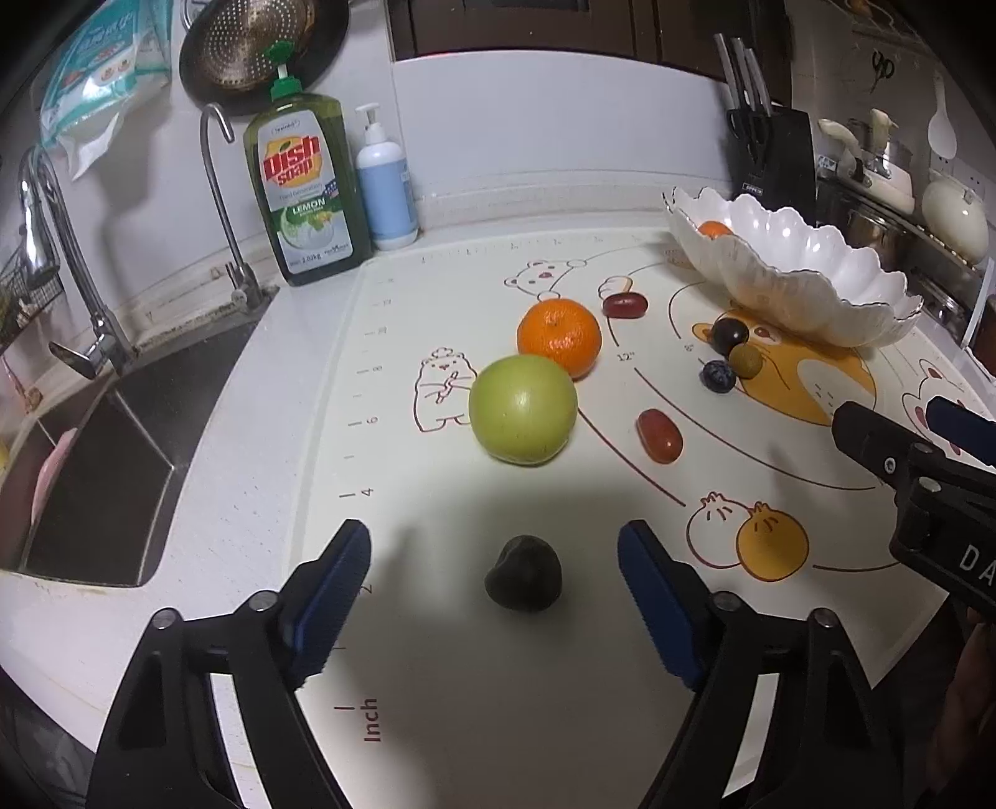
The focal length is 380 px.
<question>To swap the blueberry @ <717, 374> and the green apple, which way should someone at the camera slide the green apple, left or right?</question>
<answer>Right.</answer>
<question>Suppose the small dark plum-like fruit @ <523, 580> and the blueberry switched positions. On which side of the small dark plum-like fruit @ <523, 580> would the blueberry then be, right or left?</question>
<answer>Left.</answer>
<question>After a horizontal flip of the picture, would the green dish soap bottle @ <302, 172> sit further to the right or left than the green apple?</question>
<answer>Right.</answer>
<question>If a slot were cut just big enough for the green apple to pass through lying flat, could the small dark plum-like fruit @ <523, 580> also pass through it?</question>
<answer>Yes.</answer>
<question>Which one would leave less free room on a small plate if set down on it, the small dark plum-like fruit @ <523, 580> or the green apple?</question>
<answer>The green apple.</answer>
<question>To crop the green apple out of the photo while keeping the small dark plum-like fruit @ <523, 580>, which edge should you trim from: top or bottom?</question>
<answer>Top.</answer>
